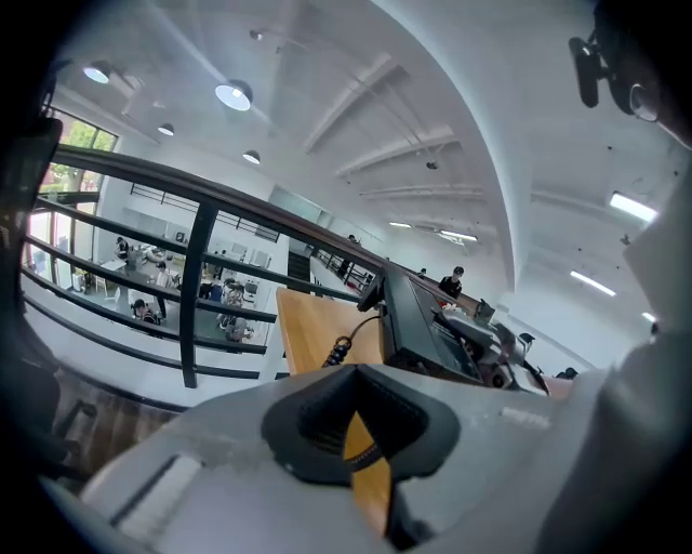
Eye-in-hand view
[request] I want to know how far the surface at [269, 253] is from the camera. I need it in cm.
[reply] 543 cm.
[request] Which is nearest the camera out of the surface at [391, 166] and the surface at [318, 165]?
[reply] The surface at [391, 166].
[request] The surface at [393, 172] is it farther from camera than the surface at [423, 218]? (Y/N)
[reply] N.
[request] what depth is the surface at [203, 345] at
I need it in cm.
[reply] 52 cm.
[request] How much distance separates the camera from the surface at [295, 371]? I need it in cm.
[reply] 23 cm.
[request] The surface at [295, 371] from the surface at [391, 166], distance? I need it in cm.
[reply] 477 cm.
[request] Measure the straight-line distance from the surface at [423, 218] to the surface at [393, 172]. I need it in cm.
[reply] 204 cm.
